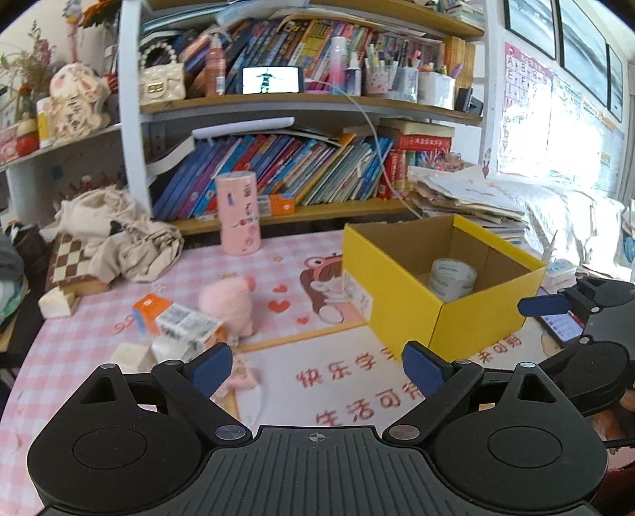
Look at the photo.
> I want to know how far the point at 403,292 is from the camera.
approximately 32.7 cm
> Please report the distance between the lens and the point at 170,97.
approximately 48.2 cm
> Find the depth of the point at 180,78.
approximately 46.9 cm
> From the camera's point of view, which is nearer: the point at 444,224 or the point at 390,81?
the point at 444,224
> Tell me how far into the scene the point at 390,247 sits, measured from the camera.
approximately 48.7 cm
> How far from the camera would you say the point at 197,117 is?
approximately 70.5 cm
